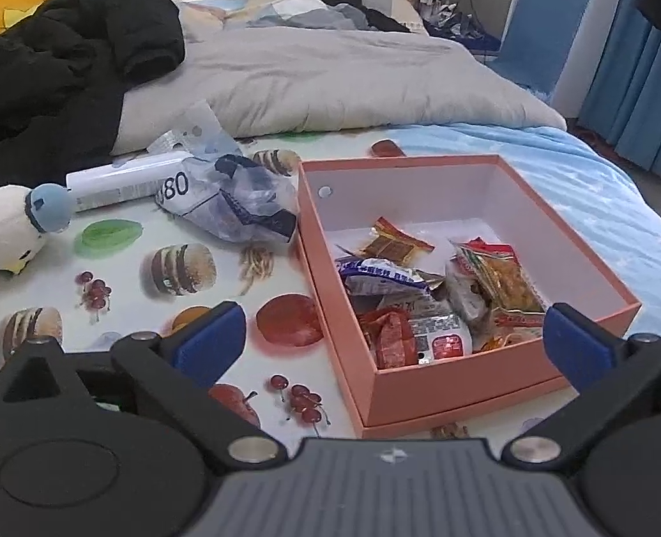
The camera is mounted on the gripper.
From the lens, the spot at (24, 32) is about 0.74 m away.
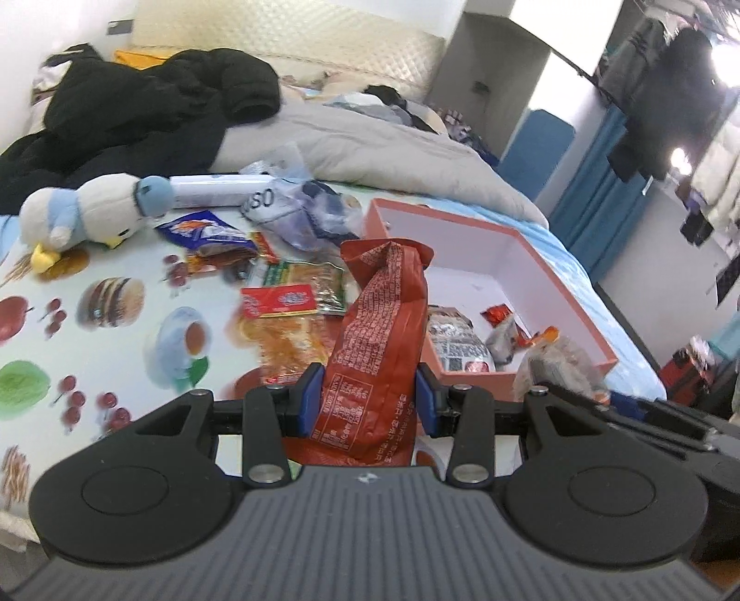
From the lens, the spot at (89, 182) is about 0.37 m away.
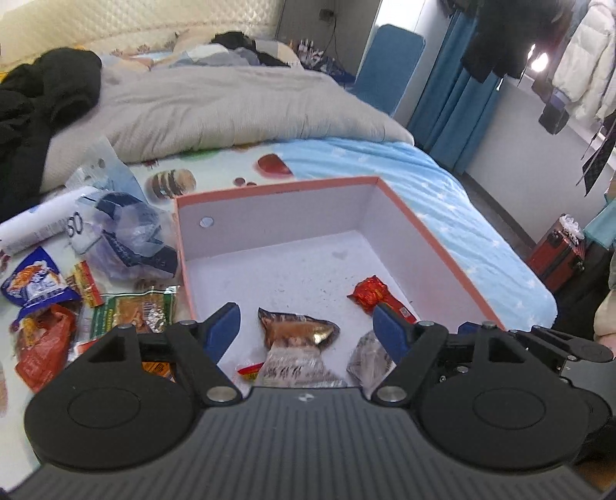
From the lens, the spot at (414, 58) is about 1.26 m away.
